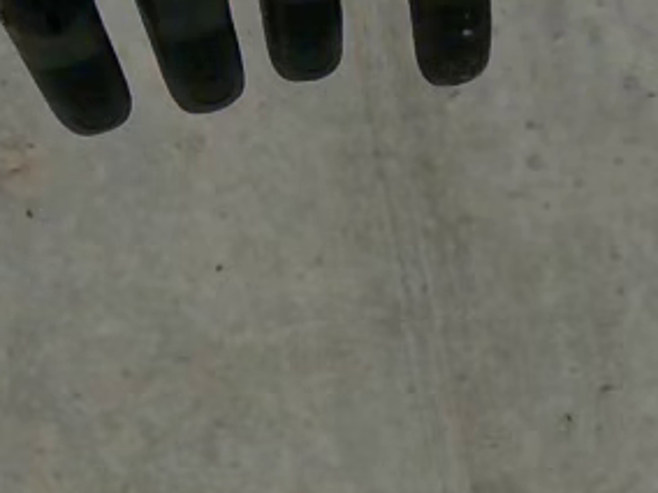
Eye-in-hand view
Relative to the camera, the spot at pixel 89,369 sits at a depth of 63.3 cm.
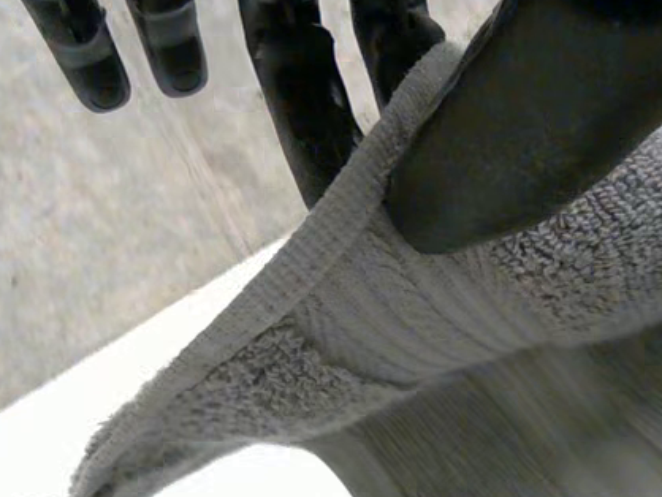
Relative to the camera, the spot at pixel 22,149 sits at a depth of 59.0 cm.
